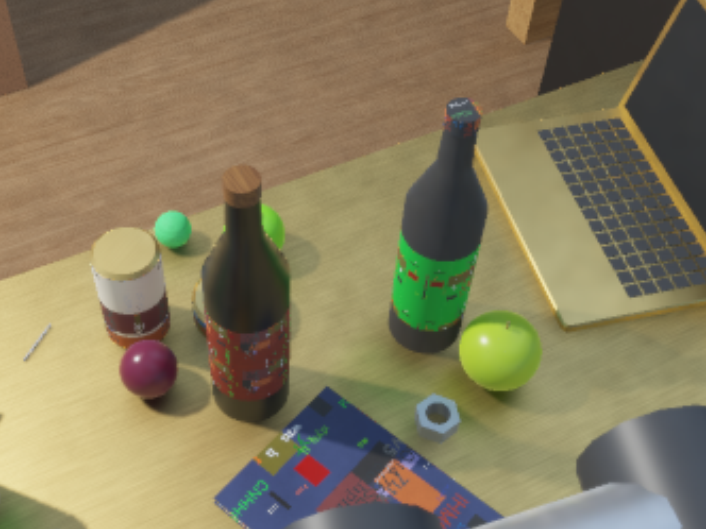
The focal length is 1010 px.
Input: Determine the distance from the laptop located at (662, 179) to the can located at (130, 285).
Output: about 64.2 cm
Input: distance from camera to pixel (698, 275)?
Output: about 111.2 cm
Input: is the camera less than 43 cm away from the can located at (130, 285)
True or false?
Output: false
